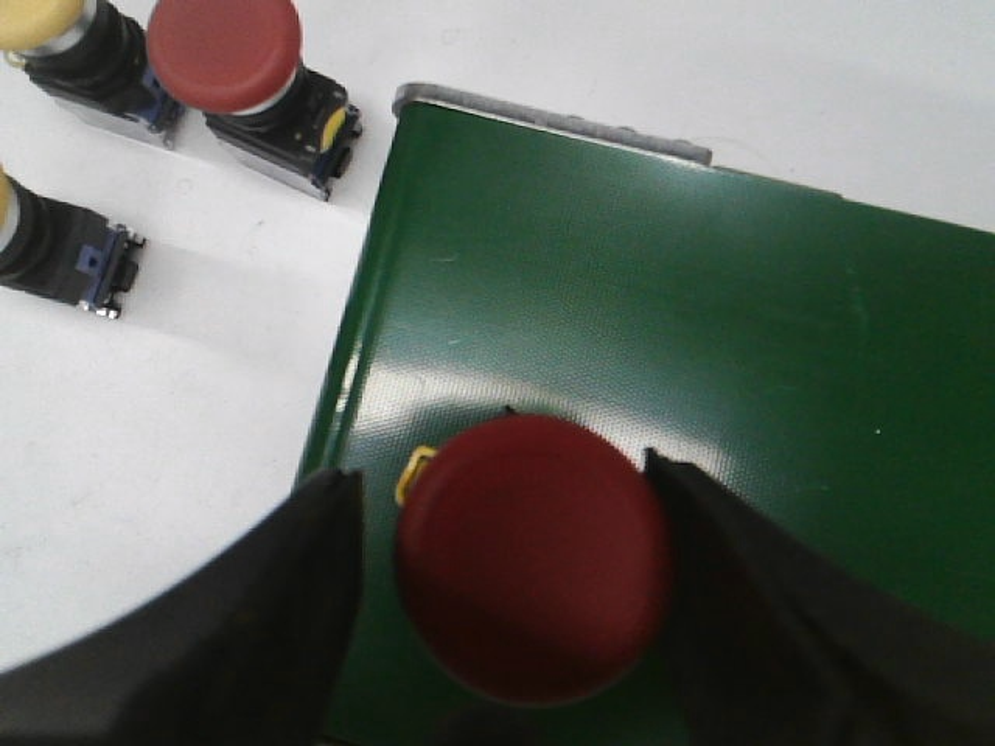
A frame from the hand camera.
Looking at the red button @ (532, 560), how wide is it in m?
0.04 m.
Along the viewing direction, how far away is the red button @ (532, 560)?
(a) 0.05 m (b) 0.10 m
(b)
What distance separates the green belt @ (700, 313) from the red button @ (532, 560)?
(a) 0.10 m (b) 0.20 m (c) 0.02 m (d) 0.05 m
(a)
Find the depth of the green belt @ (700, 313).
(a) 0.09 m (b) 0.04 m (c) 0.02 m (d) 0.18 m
(d)
